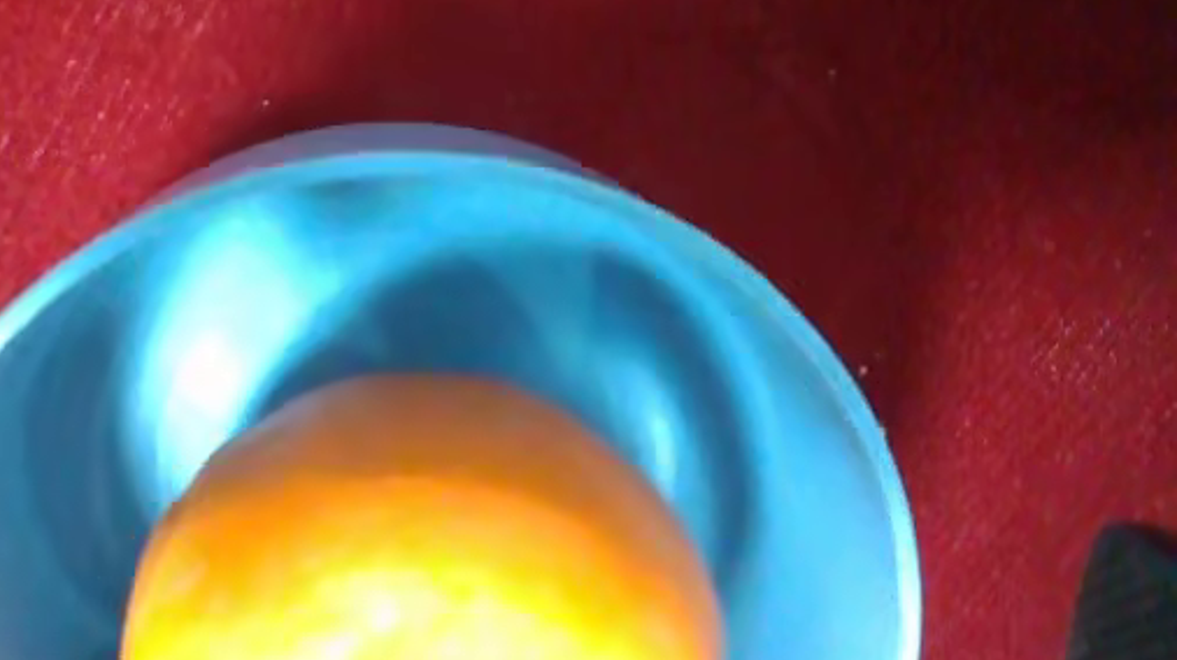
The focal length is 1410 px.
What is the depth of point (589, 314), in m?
0.202
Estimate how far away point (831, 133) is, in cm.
20.0
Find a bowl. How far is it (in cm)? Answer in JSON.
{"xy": [805, 417], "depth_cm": 17.6}
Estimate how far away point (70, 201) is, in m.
0.195
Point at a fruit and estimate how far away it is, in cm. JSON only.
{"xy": [422, 619], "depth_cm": 15.1}
